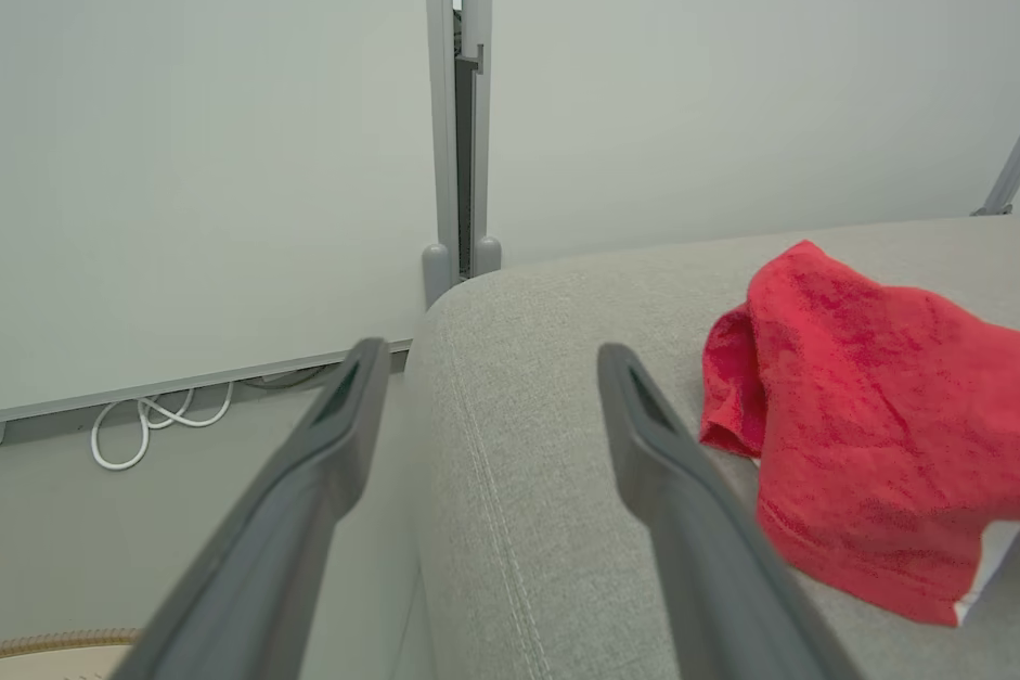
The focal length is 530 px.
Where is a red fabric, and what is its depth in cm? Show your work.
Position in the image: (927, 426)
Edges: (865, 600), (982, 322)
Span in pixels = √((982 − 865)² + (600 − 322)²) = 302 px
Physical span ≈ 12.9 cm
Depth = focal length × physical span ÷ span in pixels = 530 × 12.9 ÷ 302 = 22.6 cm
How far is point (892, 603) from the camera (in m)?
0.22
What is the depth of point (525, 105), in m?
0.70
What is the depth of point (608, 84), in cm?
71.0
